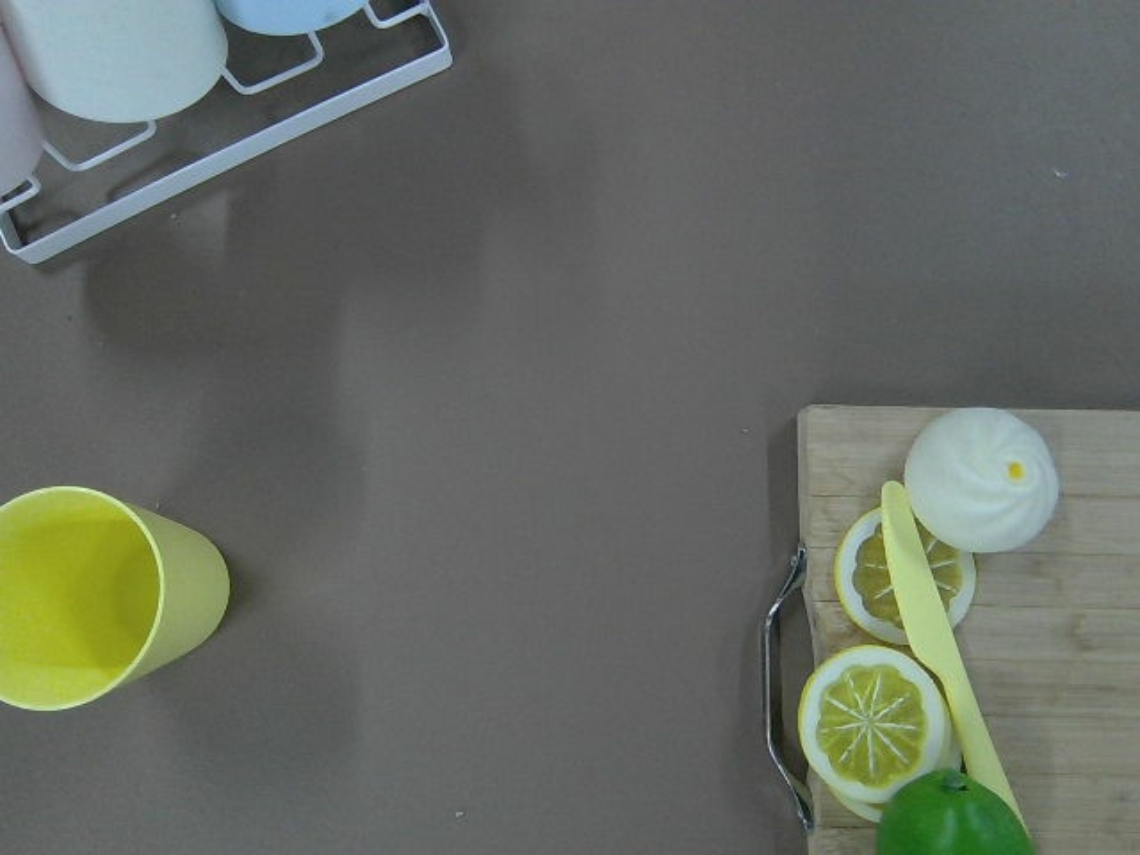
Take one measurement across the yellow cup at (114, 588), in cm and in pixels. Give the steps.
Actual size ≈ 7.3 cm
Opposite edges: (114, 499), (114, 686)
Size in pixels = 686 - 499 = 187 px
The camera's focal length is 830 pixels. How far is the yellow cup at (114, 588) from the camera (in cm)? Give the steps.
Distance from the camera = focal length × actual size / size in pixels = 830 × 7.3 / 187 = 32.4 cm
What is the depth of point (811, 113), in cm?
40.4
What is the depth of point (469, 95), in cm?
40.6
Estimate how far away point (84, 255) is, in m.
0.392
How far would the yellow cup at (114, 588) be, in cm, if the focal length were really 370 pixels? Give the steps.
Distance from the camera = focal length × actual size / size in pixels = 370 × 7.3 / 187 = 14.4 cm
